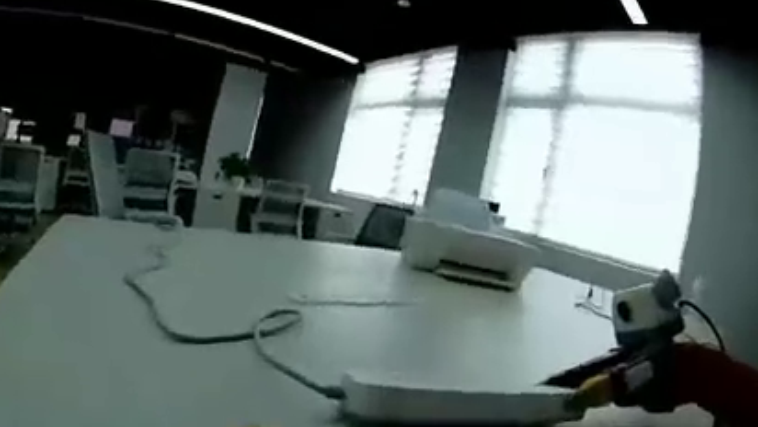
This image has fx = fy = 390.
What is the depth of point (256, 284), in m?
0.625
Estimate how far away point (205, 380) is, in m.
0.296
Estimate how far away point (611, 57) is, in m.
2.318
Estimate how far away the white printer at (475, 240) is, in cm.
126.1
